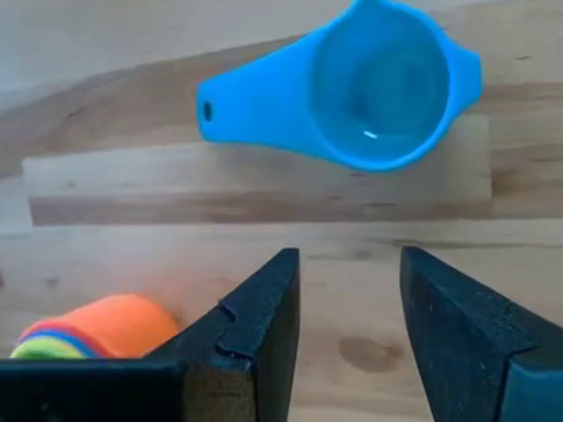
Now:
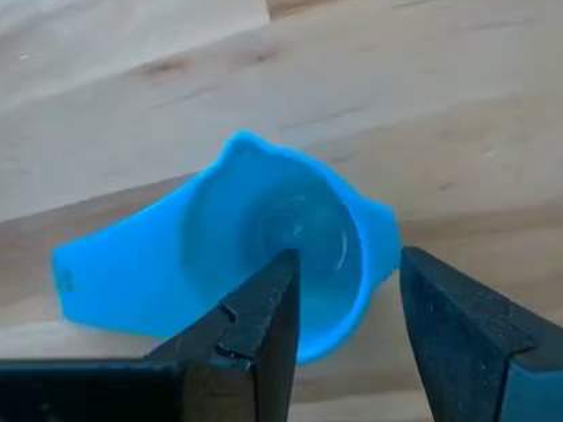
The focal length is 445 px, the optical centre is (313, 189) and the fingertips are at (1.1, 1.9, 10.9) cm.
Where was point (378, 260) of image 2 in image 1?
[461, 98]
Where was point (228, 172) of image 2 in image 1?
[353, 24]
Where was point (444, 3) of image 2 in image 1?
out of view
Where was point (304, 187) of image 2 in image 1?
[410, 43]
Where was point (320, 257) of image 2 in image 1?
[411, 105]
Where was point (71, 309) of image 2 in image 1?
[212, 131]
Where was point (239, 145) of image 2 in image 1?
[366, 0]
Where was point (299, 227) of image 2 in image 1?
[401, 78]
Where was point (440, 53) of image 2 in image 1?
out of view
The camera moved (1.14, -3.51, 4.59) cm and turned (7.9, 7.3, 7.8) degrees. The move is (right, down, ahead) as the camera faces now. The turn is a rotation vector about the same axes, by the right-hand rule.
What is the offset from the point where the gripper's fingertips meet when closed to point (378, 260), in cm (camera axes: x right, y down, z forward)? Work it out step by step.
In image 1: (461, 98)
Lens distortion: small
With the camera's turn undone = (461, 98) rotated by (-7.9, -7.3, -7.8) degrees = (389, 148)
Shift in y = 148 - 260 = -112 px
Pixels from centre = 148 - 189 = -41 px
Depth = (focal length * move down - pixels from centre * move ahead) / shift = (445 * (-3.51) - (-41) * 4.59) / (-112) = (-1561.95 - (-188.19)) / (-112) = -1373.76 / (-112) = 12.3 cm
Right of the camera = (x - centre x) * depth / focal length = (378 - 313) * 12.3 / 445 = 1.8 cm
Down from the camera = (y - centre y) * depth / focal length = (260 - 189) * 12.3 / 445 = 2.0 cm
From the fingertips = (right, down, depth) - fingertips = (1.8, 2.0, 12.3) - (1.1, 1.9, 10.9) = (0.7, 0.1, 1.4) cm
If I closed now, would that point be between the fingertips? maybe
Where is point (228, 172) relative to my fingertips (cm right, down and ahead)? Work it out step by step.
In image 1: (353, 24)
Lens distortion: small
With the camera's turn undone = (353, 24) rotated by (-7.9, -7.3, -7.8) degrees = (278, 91)
Shift in y = 91 - 172 = -81 px
Pixels from centre = 91 - 189 = -98 px
Depth = (focal length * move down - pixels from centre * move ahead) / shift = (445 * (-3.51) - (-98) * 4.59) / (-81) = (-1561.95 - (-449.82)) / (-81) = -1112.13 / (-81) = 13.7 cm
Right of the camera = (x - centre x) * depth / focal length = (228 - 313) * 13.7 / 445 = -2.6 cm
Down from the camera = (y - centre y) * depth / focal length = (172 - 189) * 13.7 / 445 = -0.5 cm
From the fingertips = (right, down, depth) - fingertips = (-2.6, -0.5, 13.7) - (1.1, 1.9, 10.9) = (-3.7, -2.4, 2.8) cm
If I closed now, would that point be between the fingertips? no
